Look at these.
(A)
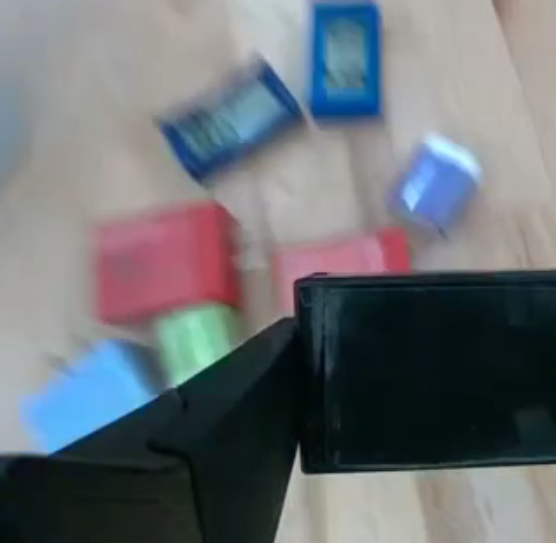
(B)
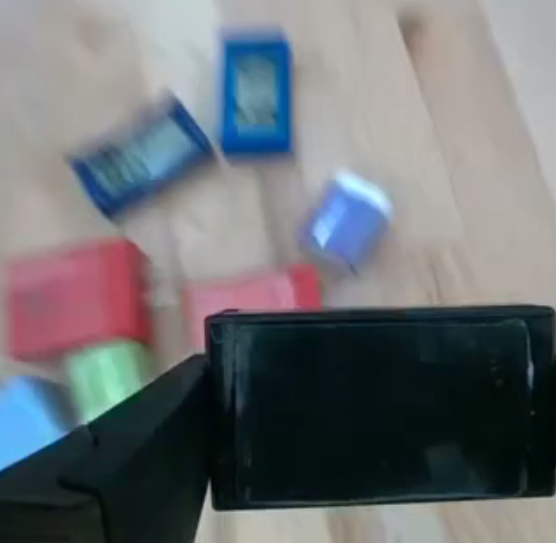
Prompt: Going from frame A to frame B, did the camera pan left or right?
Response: right

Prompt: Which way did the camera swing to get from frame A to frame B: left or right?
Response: right

